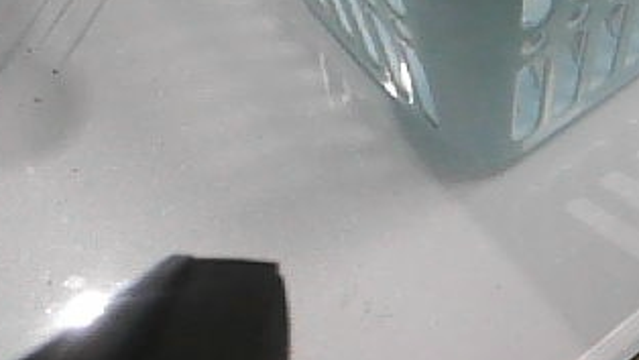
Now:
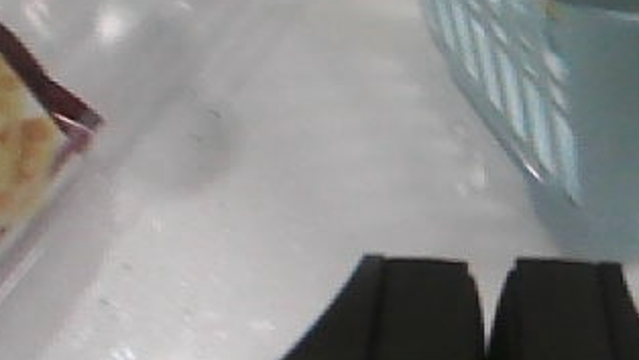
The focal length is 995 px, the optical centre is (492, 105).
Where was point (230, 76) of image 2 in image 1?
[68, 29]
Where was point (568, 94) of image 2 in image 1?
[410, 29]
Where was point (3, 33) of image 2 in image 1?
out of view
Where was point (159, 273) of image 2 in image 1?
[20, 250]
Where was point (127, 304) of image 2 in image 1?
out of view
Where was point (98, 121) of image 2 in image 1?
out of view
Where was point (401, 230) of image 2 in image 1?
[269, 172]
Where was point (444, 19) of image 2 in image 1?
out of view
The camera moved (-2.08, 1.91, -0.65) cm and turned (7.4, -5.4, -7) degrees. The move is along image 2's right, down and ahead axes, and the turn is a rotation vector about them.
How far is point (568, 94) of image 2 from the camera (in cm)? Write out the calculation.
Same point in image 1: (410, 29)
Lens distortion: small
With the camera's turn undone = (410, 29) rotated by (-7.4, 5.4, 7) degrees = (506, 154)
Disparity in x = 506 - 568 = -62 px
Pixels from centre = 506 - 492 = 14 px
Depth = (focal length * move right - pixels from centre * move ahead) / disparity = (995 * (-2.08) - 14 * (-0.65)) / (-62) = (-2069.6 - (-9.1)) / (-62) = -2060.5 / (-62) = 33.2 cm
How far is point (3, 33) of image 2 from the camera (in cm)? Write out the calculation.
Same point in image 1: out of view, so can't triangulate
Estimated depth: about 40.5 cm
